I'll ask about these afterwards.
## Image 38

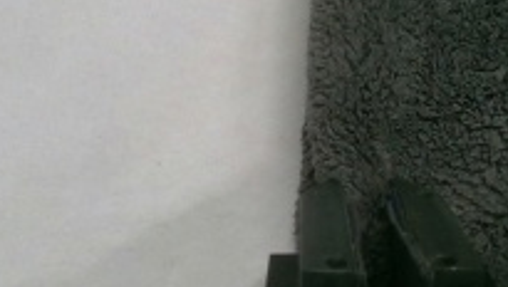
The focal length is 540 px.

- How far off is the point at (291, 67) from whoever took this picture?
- 139 millimetres
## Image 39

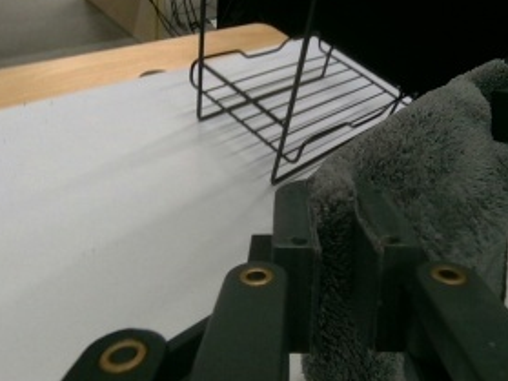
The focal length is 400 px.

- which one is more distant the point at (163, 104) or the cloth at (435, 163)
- The point at (163, 104)
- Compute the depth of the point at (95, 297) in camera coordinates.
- 252 millimetres
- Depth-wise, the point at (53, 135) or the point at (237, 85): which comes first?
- The point at (53, 135)
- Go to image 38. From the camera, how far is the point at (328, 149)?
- 100 millimetres
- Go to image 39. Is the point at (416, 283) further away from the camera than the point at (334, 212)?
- No
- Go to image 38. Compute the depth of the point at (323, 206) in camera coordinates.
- 90 millimetres
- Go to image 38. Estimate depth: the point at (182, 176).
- 122 millimetres
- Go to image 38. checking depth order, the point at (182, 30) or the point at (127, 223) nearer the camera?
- The point at (127, 223)
